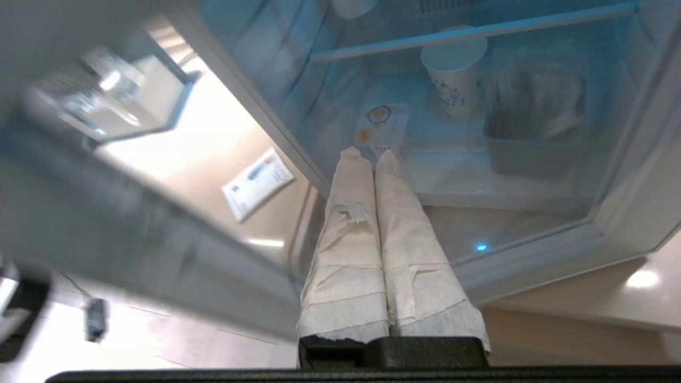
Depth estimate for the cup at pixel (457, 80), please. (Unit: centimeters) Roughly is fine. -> Approximately 39 centimeters.
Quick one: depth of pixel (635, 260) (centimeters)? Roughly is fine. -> Around 35 centimeters.
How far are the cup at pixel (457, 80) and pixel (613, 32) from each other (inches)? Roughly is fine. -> I get 6 inches.
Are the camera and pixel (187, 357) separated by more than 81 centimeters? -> yes
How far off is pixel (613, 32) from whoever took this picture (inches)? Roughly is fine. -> The depth is 11 inches.
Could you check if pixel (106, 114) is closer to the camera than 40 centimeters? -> no
